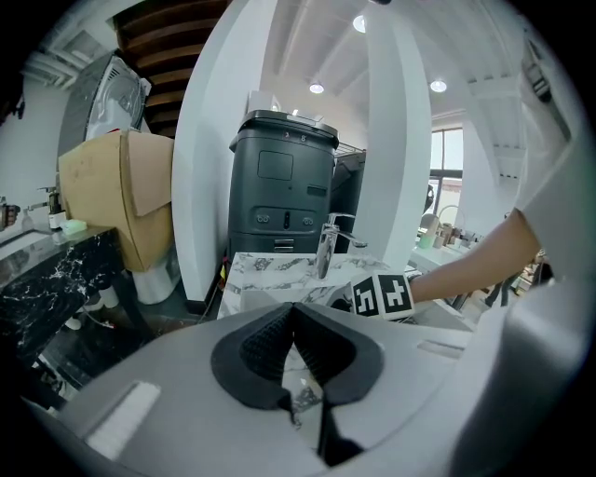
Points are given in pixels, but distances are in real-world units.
- pixel (x=365, y=311)–pixel (x=387, y=247) distance: 44 centimetres
- true distance pixel (x=169, y=289) to pixel (x=195, y=313): 28 centimetres
- farther object (pixel (x=367, y=255) | pixel (x=209, y=274)): pixel (x=209, y=274)
- depth to pixel (x=365, y=311): 17 centimetres
